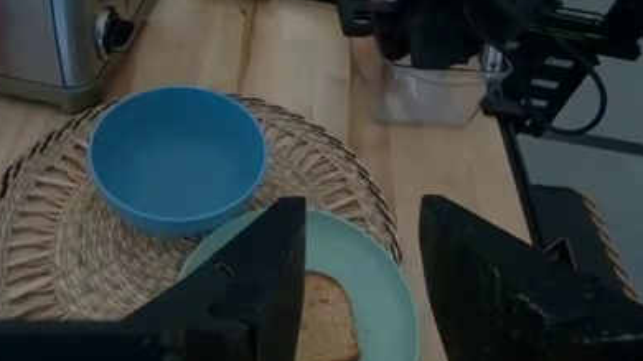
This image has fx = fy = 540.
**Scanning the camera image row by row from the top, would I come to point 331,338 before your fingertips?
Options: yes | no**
no

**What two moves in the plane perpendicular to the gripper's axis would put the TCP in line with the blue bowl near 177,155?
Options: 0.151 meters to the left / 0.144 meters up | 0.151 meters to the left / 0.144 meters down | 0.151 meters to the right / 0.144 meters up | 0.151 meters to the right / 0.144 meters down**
0.151 meters to the left / 0.144 meters down

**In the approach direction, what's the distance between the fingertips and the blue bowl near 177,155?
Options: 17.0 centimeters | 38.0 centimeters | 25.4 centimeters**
38.0 centimeters

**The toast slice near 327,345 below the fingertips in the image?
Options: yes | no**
yes

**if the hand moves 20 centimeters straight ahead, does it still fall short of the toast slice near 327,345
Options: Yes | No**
Yes

